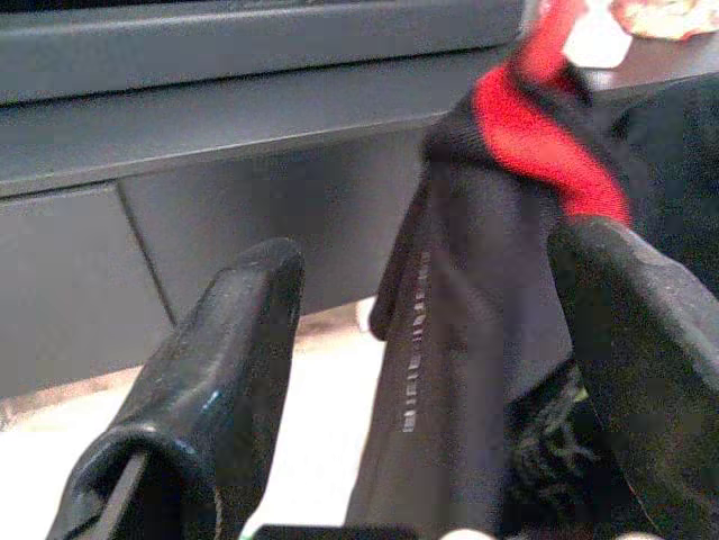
does point <348, 360> sit further than 18 inches away from the lens
(yes/no)
yes
Let me know the depth of point <264, 433>. (Unit: inches)
2.6 inches.
Which has the larger distance to the camera, point <127, 232> or point <96, 421>?
point <96, 421>
I need to know: is point <63, 218> nearer the camera than point <636, 248> is? (yes/no)
no
